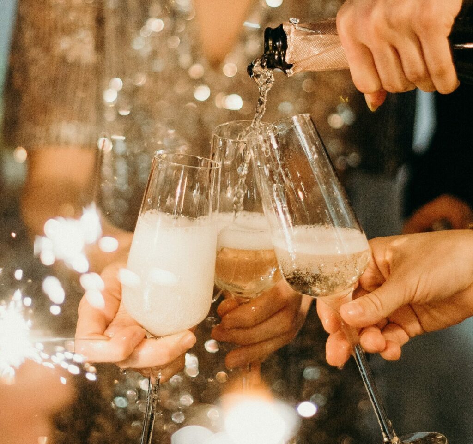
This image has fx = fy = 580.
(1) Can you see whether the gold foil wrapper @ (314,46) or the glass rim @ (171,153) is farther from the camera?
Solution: gold foil wrapper
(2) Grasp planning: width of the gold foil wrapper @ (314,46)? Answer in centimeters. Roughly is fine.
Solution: 4
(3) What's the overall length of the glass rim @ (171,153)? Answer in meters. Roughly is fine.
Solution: 0.05
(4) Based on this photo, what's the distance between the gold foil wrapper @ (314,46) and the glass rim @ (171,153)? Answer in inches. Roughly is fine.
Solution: 6
